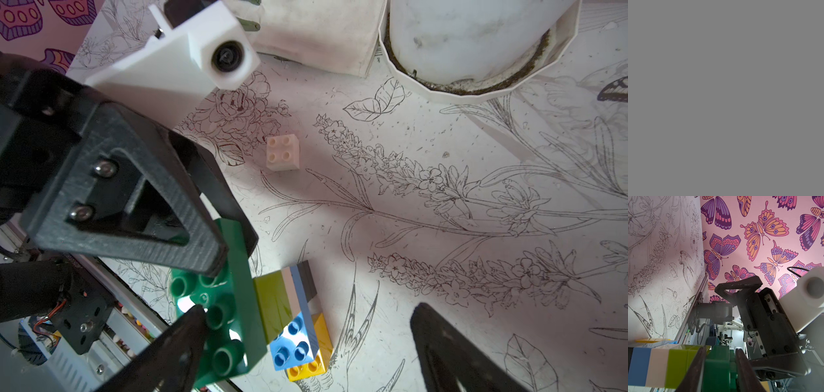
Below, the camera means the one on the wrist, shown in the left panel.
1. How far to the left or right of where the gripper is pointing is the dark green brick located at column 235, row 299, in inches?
1.3 inches left
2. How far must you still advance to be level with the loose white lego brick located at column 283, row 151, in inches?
6.5 inches
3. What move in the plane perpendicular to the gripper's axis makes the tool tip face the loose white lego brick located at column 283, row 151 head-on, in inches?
1.1 inches left / 0.7 inches up
